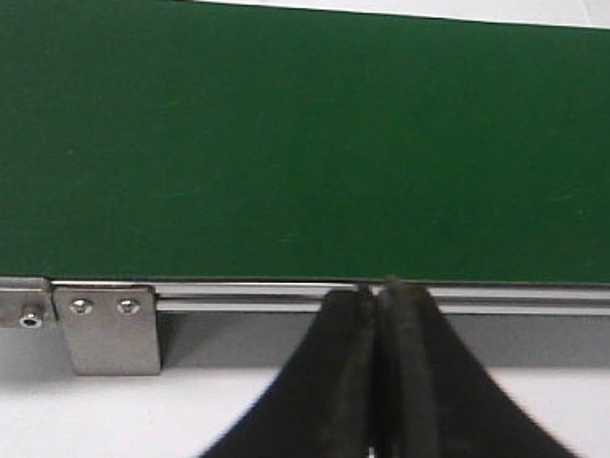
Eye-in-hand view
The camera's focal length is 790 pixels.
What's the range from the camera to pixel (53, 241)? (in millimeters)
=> 290
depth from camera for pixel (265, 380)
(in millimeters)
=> 342
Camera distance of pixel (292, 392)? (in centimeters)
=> 8.8
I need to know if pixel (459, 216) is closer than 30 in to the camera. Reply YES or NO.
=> YES.
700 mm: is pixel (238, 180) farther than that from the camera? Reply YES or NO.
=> NO.
